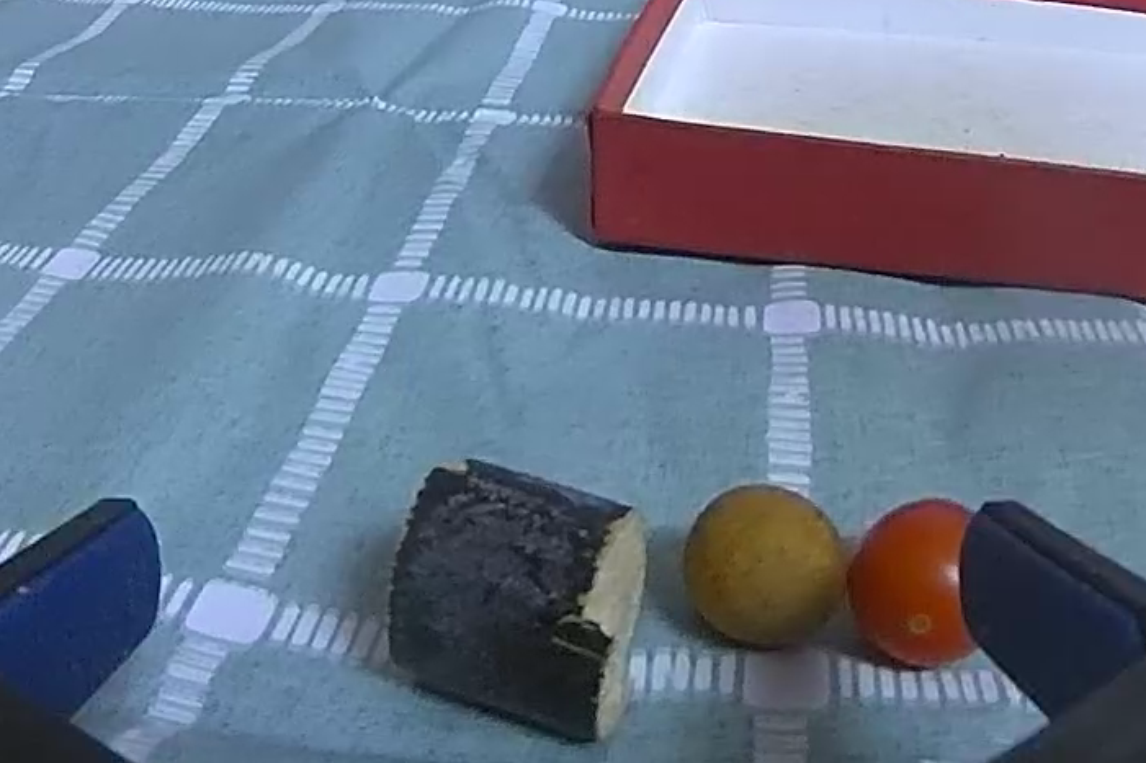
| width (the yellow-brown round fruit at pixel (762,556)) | 2.5 cm |
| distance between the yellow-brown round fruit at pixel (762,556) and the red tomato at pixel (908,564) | 2.2 cm |
